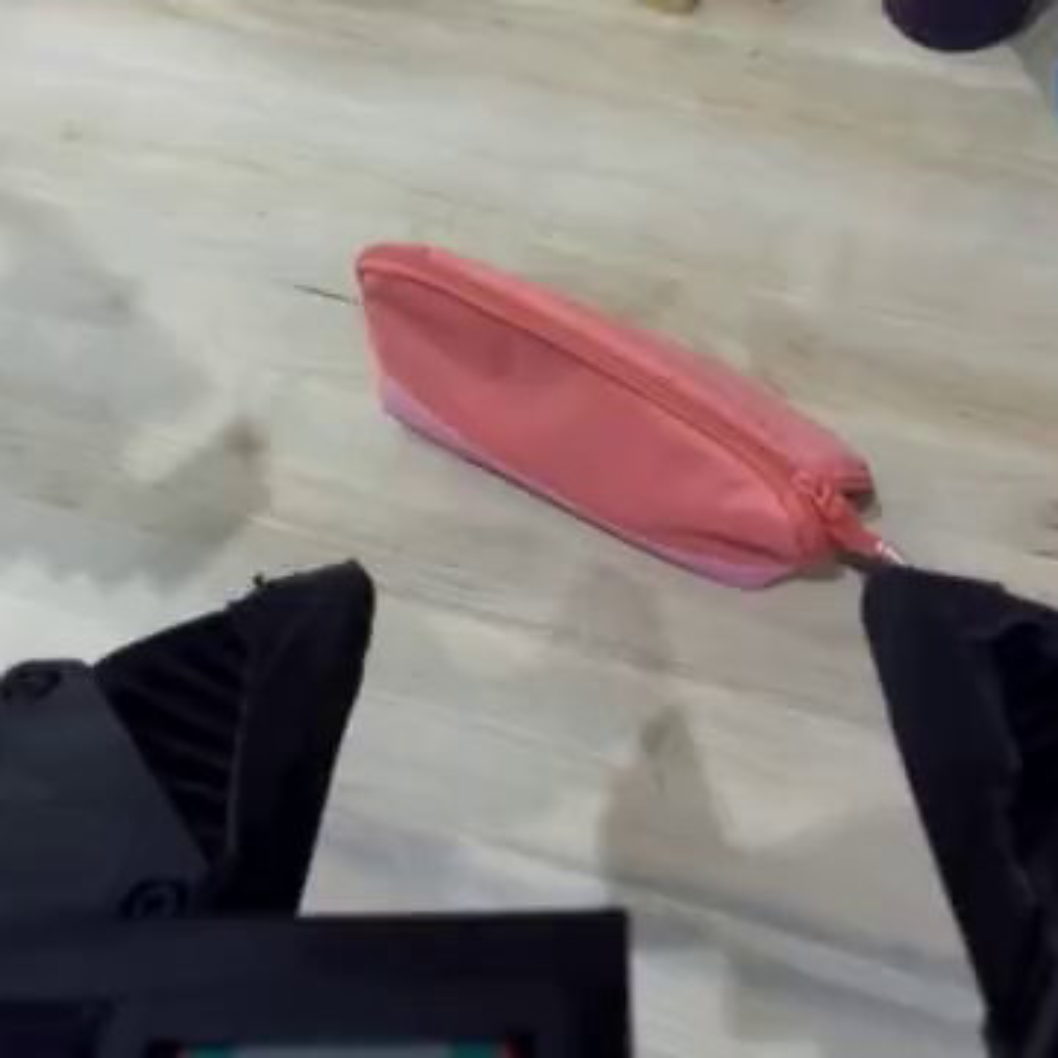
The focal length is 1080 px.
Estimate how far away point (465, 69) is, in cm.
55.9
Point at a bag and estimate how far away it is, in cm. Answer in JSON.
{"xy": [556, 395], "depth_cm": 41.9}
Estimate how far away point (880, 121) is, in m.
0.53
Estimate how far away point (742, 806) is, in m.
0.45
